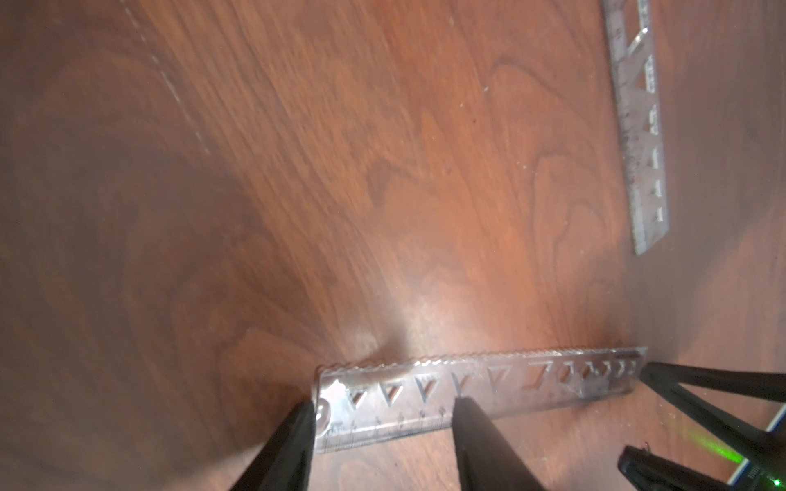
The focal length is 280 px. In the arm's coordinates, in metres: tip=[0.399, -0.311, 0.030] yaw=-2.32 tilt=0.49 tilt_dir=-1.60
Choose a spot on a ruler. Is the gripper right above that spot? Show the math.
Ruler: pixel (380, 403)
Spot straight below the gripper: (377, 384)
Error right in the image ~ 0.002 m
Error up in the image ~ -0.008 m
Image right, in the arm's axes = (cos(yaw), sin(yaw)) = (cos(-2.32), sin(-2.32)) = (-0.681, -0.732)
Image up, in the arm's axes = (-sin(yaw), cos(yaw)) = (0.732, -0.681)
Move = error right * image right + error up * image up = 0.002 * (-0.681, -0.732) + (-0.008) * (0.732, -0.681) = (-0.007, 0.004) m
New position = tip + move = (0.399, -0.311) + (-0.007, 0.004) = (0.392, -0.307) m
Distance to move = sqrt((-0.007)**2 + 0.004**2) = 0.008 m
Lined up (within 0.02 m)? 0.008 < 0.02, so yes
